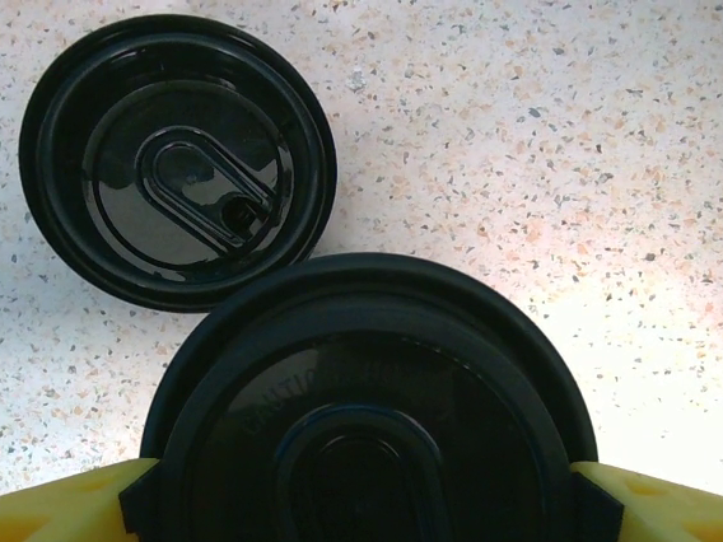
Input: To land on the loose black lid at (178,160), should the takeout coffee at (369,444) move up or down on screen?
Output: up
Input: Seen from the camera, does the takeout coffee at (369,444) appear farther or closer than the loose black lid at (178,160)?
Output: closer
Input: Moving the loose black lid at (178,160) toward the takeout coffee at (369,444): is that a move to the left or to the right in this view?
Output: right
